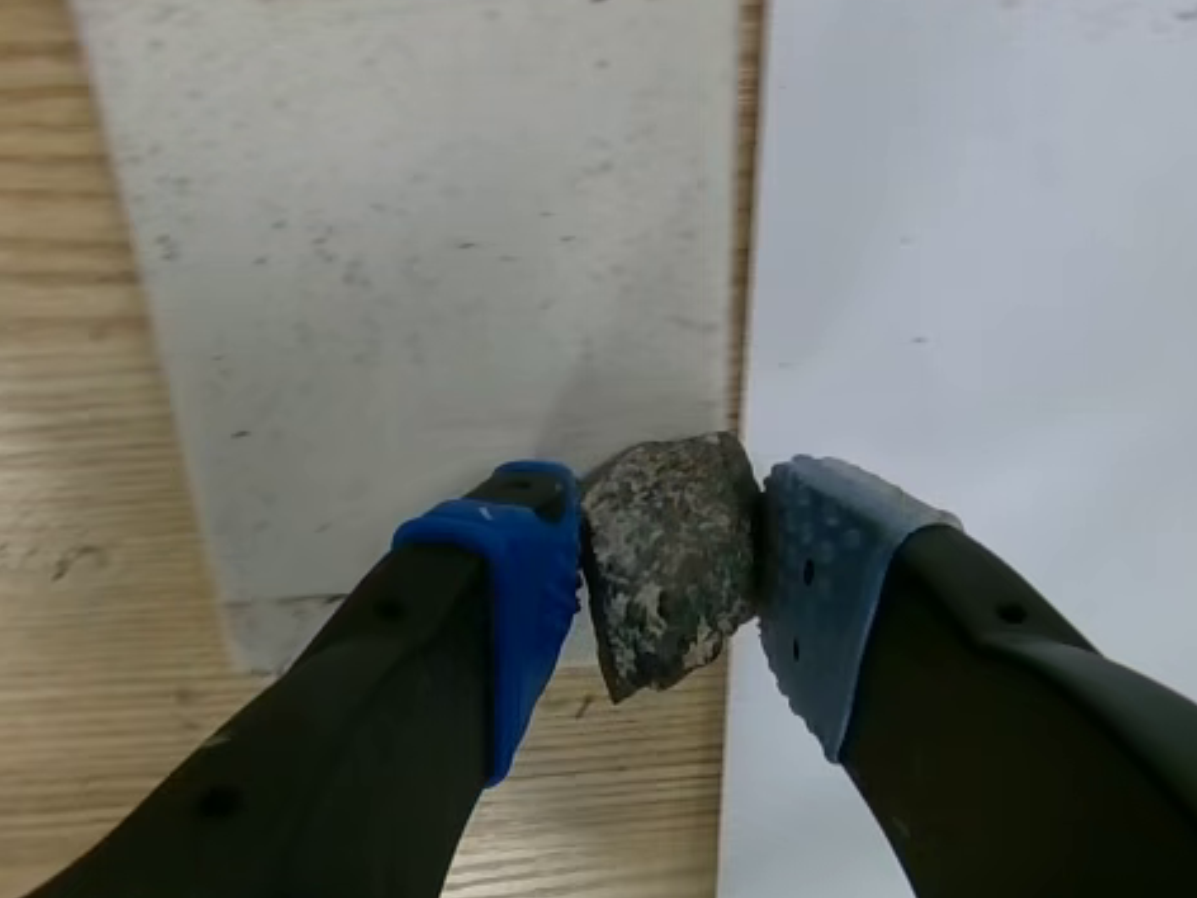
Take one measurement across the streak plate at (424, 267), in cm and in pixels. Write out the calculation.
Real size: about 5.9 cm
Opposite edges: (145, 277), (729, 277)
Apparent size = 729 - 145 = 584 px
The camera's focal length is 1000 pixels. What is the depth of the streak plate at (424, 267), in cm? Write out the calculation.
Distance = focal length * real size / apparent size = 1000 * 5.9 / 584 = 10.1 cm
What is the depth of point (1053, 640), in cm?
9.5
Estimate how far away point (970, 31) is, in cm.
10.7
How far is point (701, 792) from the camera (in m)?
0.158
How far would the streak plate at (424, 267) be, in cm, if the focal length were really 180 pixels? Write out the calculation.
Distance = focal length * real size / apparent size = 180 * 5.9 / 584 = 1.8 cm
